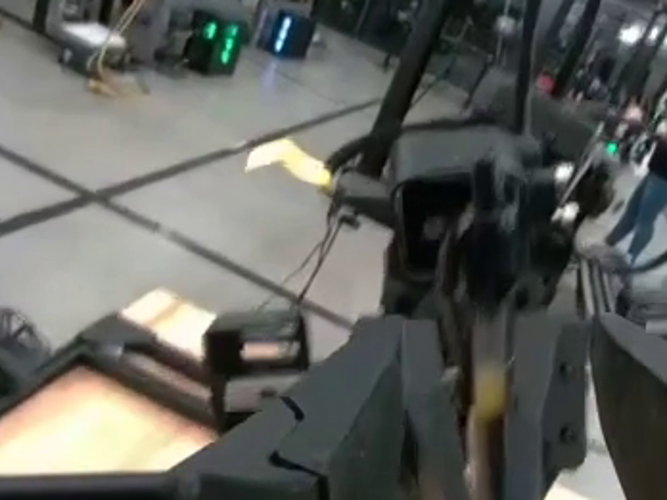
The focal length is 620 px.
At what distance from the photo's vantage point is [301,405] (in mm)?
74

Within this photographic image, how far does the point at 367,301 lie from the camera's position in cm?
284.4

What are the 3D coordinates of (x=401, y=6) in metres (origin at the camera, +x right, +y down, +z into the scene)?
(0.588, -2.094, 5.233)

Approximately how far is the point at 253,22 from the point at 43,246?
3.520 metres

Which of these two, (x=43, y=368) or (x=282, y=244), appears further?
(x=282, y=244)

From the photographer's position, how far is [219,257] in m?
2.737

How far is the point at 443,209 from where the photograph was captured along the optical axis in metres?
0.210

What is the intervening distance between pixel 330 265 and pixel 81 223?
1.061 m

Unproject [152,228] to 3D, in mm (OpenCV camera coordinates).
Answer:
(-743, -92, 2760)

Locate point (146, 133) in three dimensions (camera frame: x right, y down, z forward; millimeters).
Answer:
(-1011, -650, 3611)

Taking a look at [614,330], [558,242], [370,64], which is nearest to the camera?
[614,330]

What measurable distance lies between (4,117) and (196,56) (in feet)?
6.719

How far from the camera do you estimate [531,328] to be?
195mm

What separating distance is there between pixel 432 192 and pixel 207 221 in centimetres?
282.9

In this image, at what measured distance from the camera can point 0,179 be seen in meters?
2.678

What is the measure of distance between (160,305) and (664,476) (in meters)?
0.810

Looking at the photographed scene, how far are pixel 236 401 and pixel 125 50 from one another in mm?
4532

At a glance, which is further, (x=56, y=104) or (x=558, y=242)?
(x=56, y=104)

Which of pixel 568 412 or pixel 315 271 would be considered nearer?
pixel 568 412

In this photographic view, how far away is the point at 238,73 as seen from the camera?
17.732ft

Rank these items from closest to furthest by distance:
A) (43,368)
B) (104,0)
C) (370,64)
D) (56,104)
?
1. (43,368)
2. (56,104)
3. (104,0)
4. (370,64)

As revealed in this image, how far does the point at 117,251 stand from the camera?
250.9 cm

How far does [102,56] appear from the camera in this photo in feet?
13.573
